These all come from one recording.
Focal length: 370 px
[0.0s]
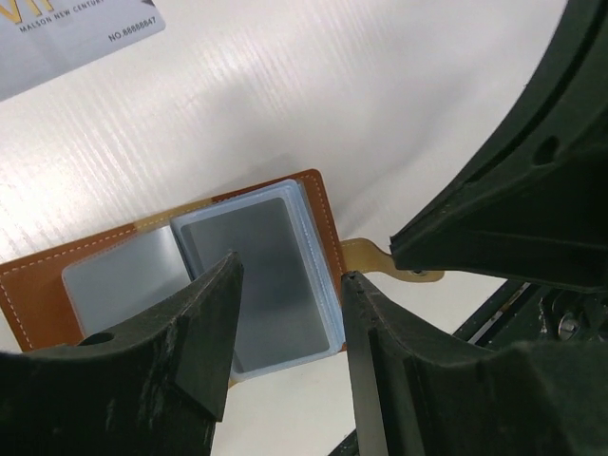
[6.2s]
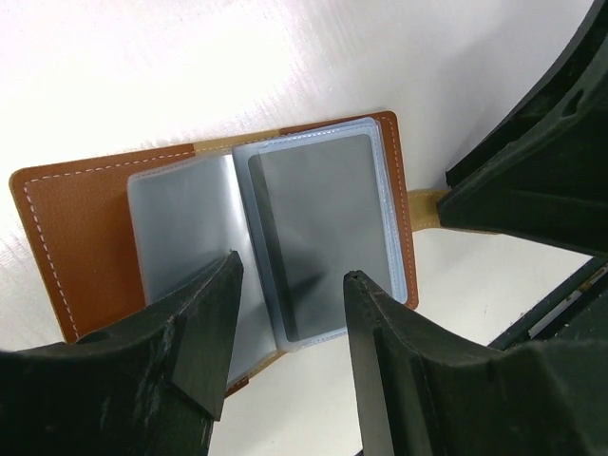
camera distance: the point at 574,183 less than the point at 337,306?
Yes.
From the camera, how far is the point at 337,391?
200 mm.
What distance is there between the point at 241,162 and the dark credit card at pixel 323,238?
48 mm.
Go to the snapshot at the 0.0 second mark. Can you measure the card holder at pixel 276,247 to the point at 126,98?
103 mm.
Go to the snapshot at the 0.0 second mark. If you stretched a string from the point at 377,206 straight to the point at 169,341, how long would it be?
190 mm.
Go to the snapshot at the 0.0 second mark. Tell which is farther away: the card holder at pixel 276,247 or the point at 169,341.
The card holder at pixel 276,247.
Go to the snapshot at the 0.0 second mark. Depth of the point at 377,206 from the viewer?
249 mm.
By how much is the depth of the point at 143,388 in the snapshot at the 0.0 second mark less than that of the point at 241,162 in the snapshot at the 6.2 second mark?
85 mm.
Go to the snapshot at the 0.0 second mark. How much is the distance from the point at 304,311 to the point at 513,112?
125 mm.
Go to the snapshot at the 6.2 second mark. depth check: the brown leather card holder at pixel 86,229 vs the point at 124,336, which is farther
The brown leather card holder at pixel 86,229.
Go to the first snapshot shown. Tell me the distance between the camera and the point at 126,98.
180 mm.
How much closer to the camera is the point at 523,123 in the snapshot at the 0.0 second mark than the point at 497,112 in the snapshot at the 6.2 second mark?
84 mm.
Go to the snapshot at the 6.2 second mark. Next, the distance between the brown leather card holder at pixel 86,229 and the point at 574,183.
186 mm.
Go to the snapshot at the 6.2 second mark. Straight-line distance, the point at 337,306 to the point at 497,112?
142 mm.
